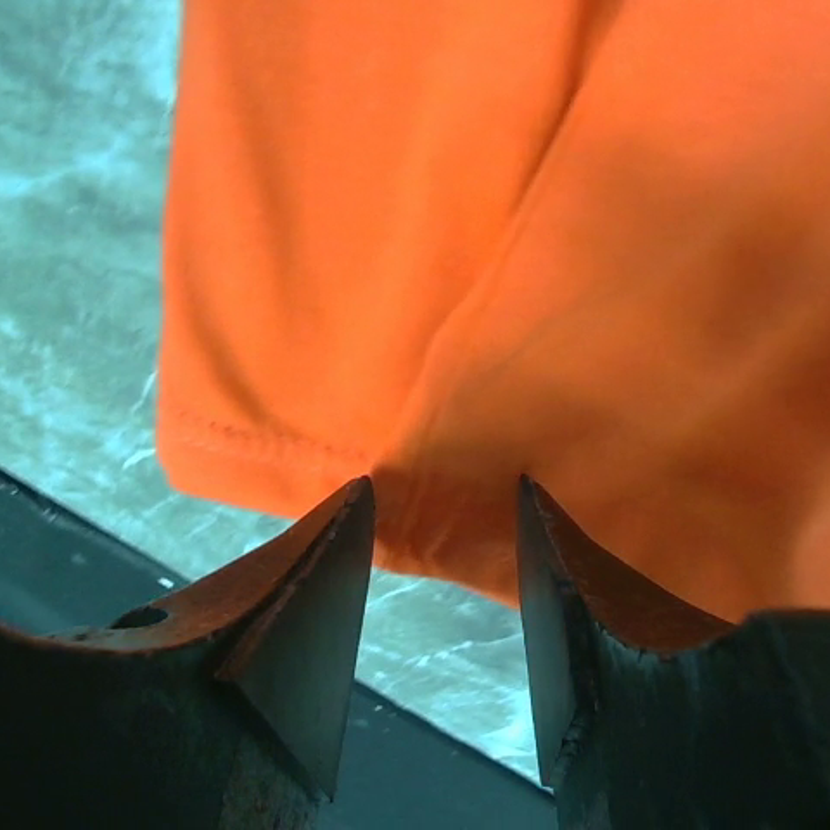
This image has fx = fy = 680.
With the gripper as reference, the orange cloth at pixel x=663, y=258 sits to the right.
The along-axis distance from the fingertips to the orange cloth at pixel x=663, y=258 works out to 19 mm.
